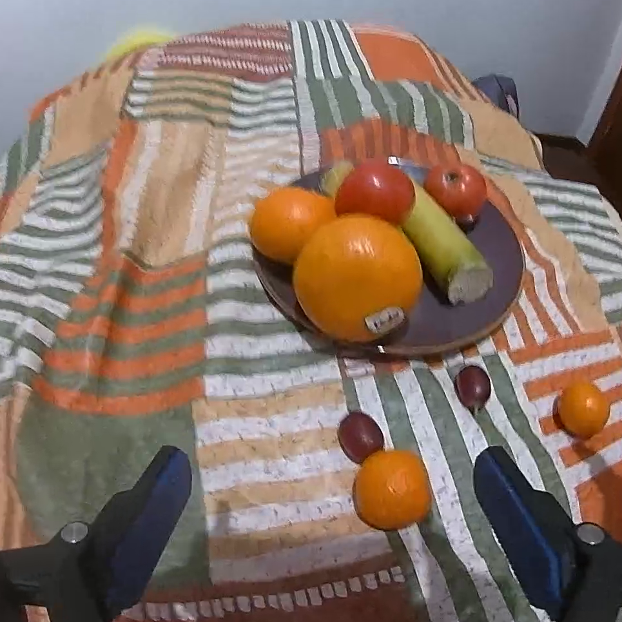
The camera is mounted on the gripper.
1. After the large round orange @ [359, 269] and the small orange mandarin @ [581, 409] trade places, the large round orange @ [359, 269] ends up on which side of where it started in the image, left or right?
Right
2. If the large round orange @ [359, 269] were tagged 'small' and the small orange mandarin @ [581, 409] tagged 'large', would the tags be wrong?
Yes
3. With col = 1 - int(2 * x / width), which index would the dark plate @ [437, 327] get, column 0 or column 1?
Column 0
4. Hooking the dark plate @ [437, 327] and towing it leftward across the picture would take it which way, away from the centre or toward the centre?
Toward the centre
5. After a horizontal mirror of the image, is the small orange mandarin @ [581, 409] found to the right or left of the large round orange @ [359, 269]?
Left
